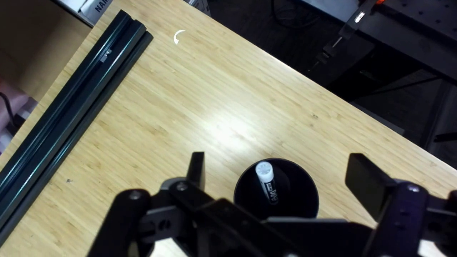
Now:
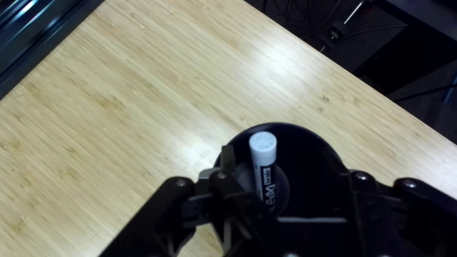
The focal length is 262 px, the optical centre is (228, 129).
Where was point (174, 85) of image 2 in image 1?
[201, 114]
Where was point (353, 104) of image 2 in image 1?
[337, 119]
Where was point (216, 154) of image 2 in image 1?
[237, 165]
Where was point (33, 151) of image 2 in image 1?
[110, 169]
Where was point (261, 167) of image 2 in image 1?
[264, 183]
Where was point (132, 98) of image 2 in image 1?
[172, 126]
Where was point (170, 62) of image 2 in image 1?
[197, 96]
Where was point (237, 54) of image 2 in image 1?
[246, 86]
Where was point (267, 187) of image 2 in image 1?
[271, 192]
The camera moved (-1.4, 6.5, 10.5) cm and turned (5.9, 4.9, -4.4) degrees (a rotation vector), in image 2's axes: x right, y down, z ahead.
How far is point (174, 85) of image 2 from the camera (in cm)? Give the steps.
Match in image 1: (201, 114)
Lens distortion: small
Corrected for the turn = (201, 114) rotated by (-5.9, -4.9, 4.4) degrees = (178, 138)
Shift in y = 138 - 85 = 53 px
Pixels from centre = 138 - 129 = 9 px
Depth = (focal length × move down - pixels from centre × move ahead) / shift = (262 × 6.5 - 9 × 10.5) / 53 = (1703 - 94.5) / 53 = 1608.5 / 53 = 30.3 cm
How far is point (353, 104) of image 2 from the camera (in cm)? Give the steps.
Match in image 1: (337, 119)
Lens distortion: small
Corrected for the turn = (337, 119) rotated by (-5.9, -4.9, 4.4) degrees = (311, 153)
Shift in y = 153 - 104 = 49 px
Pixels from centre = 153 - 129 = 24 px
Depth = (focal length × move down - pixels from centre × move ahead) / shift = (262 × 6.5 - 24 × 10.5) / 49 = (1703 - 252) / 49 = 1451 / 49 = 29.6 cm
